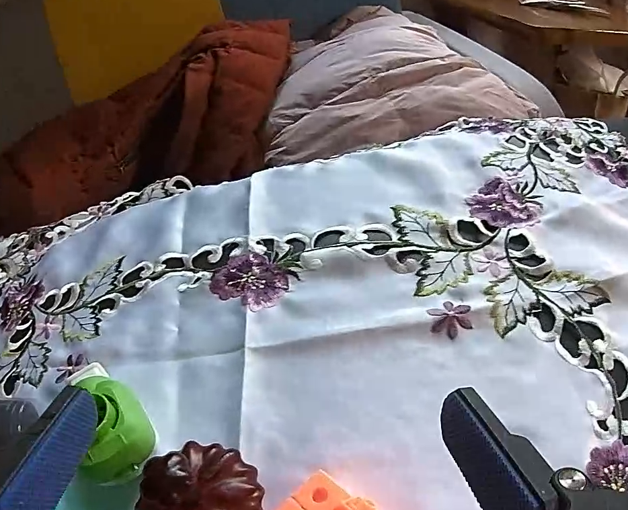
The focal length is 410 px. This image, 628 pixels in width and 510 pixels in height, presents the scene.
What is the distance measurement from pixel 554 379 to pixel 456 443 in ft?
0.479

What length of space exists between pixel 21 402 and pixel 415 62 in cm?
56.2

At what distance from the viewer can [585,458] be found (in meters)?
0.164

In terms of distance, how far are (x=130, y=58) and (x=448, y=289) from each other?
790 mm

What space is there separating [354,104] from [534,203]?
0.271 metres

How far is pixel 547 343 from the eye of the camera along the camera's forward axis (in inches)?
8.70

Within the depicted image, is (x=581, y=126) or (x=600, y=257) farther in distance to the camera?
(x=581, y=126)

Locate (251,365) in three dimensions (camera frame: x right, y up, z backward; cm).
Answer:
(-3.8, -6.7, -24.4)

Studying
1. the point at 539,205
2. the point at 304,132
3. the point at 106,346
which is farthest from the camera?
the point at 304,132

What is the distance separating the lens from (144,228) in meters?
0.363

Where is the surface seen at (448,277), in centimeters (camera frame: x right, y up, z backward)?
(9.2, -1.5, -27.0)

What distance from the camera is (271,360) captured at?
9.65 inches

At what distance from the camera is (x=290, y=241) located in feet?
1.056

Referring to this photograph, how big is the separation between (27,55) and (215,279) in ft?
2.735

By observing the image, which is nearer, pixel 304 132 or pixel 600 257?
pixel 600 257

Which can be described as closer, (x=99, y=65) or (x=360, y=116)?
(x=360, y=116)

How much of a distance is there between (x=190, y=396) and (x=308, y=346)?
7.9 centimetres

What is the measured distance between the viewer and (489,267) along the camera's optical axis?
271 mm

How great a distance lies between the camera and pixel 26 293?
0.326m

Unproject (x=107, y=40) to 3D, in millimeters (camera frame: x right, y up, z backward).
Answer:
(-420, 460, -707)

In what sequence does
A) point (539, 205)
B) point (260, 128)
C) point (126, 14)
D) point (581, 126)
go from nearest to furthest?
1. point (539, 205)
2. point (581, 126)
3. point (260, 128)
4. point (126, 14)

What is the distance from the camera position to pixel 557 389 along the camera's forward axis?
0.650ft

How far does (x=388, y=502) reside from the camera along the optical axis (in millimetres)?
174
